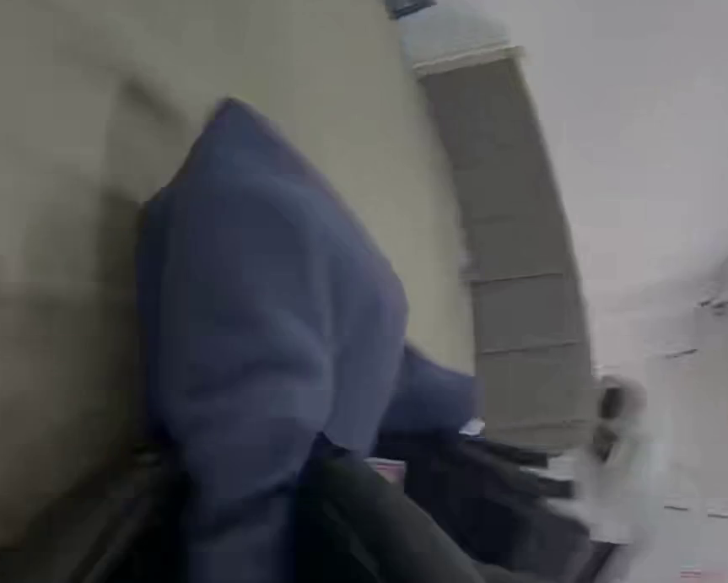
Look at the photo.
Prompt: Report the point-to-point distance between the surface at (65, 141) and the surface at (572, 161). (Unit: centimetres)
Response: 220.4

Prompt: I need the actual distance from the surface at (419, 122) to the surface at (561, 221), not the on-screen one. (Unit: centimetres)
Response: 43.7

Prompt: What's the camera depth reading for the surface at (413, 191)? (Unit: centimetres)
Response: 62.3

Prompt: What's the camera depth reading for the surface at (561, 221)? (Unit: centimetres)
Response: 108.1

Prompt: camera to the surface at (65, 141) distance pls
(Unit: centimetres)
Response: 8.0

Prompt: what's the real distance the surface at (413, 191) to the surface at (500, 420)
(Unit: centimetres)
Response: 58.8

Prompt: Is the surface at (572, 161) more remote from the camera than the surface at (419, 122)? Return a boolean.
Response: true

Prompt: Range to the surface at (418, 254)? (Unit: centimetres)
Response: 57.9

